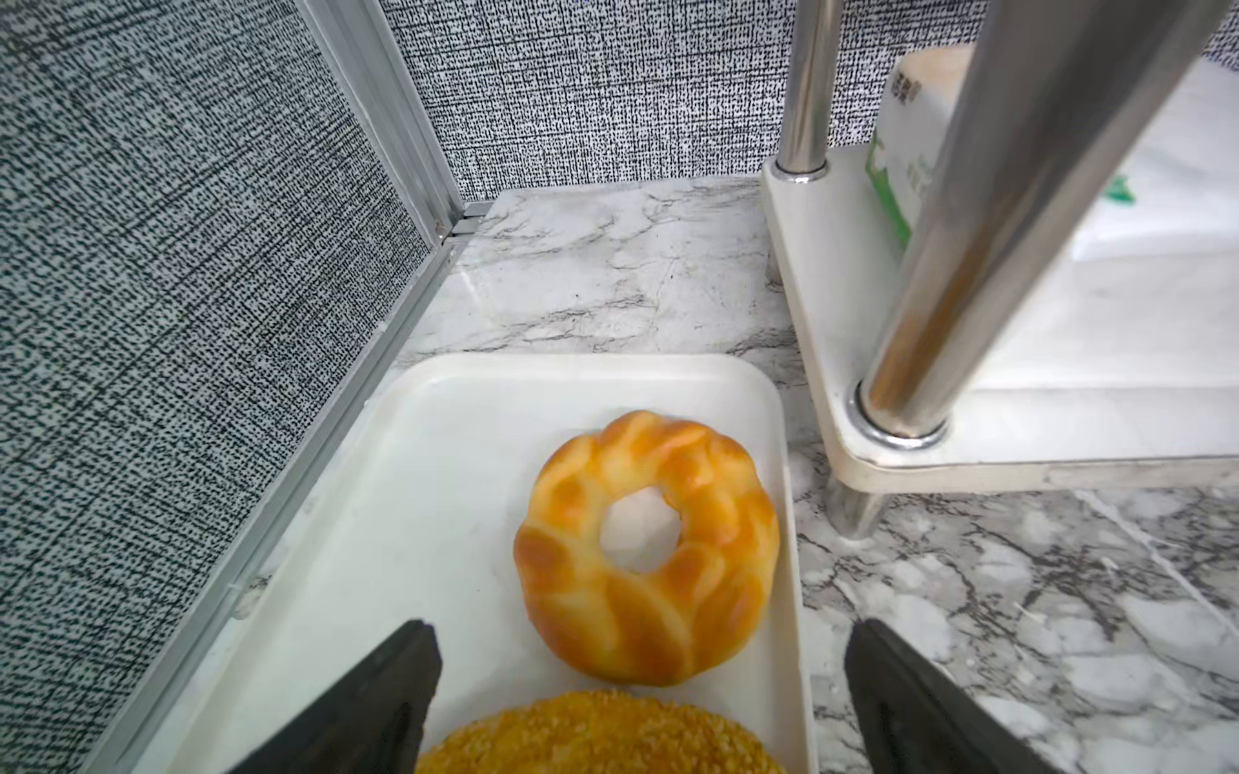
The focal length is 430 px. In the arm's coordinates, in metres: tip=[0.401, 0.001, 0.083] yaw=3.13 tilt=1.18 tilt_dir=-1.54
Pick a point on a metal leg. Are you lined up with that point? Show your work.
Metal leg: at (854, 509)
Where the gripper would land if lowered vertically: (653, 686)
Offset right in the picture ≈ 0.077 m
Offset up in the picture ≈ 0.051 m
Picture right, in the arm's axes = (cos(yaw), sin(yaw)) = (cos(3.13), sin(3.13)) = (-1.000, 0.012)
Picture up, in the arm's axes = (-sin(yaw), cos(yaw)) = (-0.012, -1.000)
Move = offset right × picture right + offset up × picture up = 0.077 × (-1.000, 0.012) + 0.051 × (-0.012, -1.000) = (-0.078, -0.050) m
Goal = tip + move = (0.401, 0.001) + (-0.078, -0.050) = (0.323, -0.049) m
Length of the move = √((-0.078)² + (-0.050)²) = 0.093 m
Lined up (within 0.02 m)? 0.093 ≥ 0.02, so no
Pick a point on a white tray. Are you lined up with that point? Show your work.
White tray: at (402, 552)
Where the gripper would land if lowered vertically: (653, 686)
Offset right in the picture ≈ -0.115 m
Offset up in the picture ≈ 0.054 m
Picture right, in the arm's axes = (cos(yaw), sin(yaw)) = (cos(3.13), sin(3.13)) = (-1.000, 0.012)
Picture up, in the arm's axes = (-sin(yaw), cos(yaw)) = (-0.012, -1.000)
Move = offset right × picture right + offset up × picture up = -0.115 × (-1.000, 0.012) + 0.054 × (-0.012, -1.000) = (0.114, -0.055) m
Goal = tip + move = (0.401, 0.001) + (0.114, -0.055) = (0.515, -0.054) m
Length of the move = √(0.114² + (-0.055)²) = 0.127 m
Lined up (within 0.02 m)? 0.127 ≥ 0.02, so no
